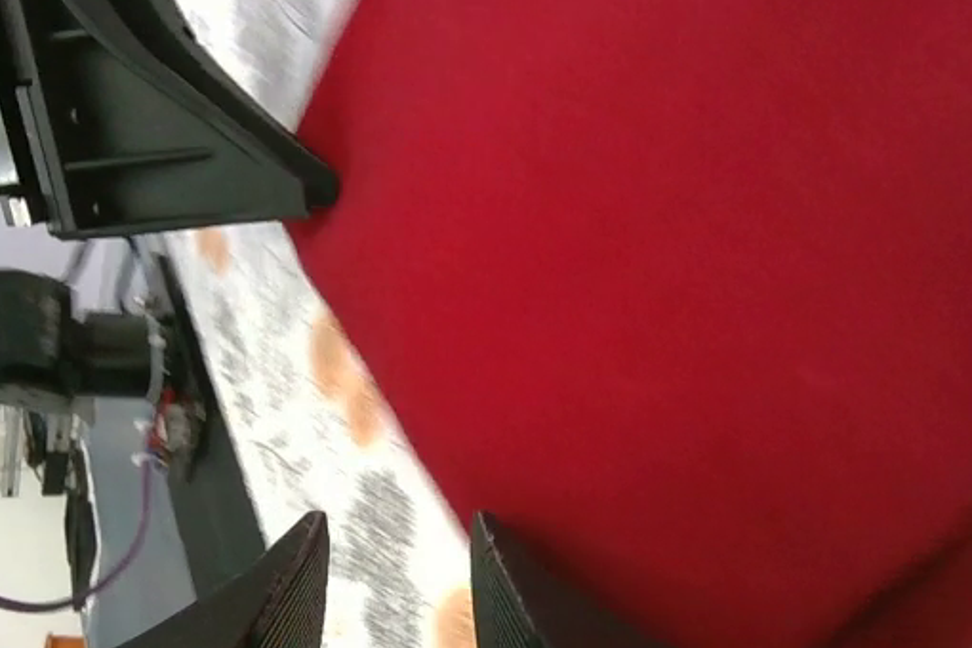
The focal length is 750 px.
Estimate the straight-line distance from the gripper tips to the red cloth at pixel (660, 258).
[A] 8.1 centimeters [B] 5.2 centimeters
A
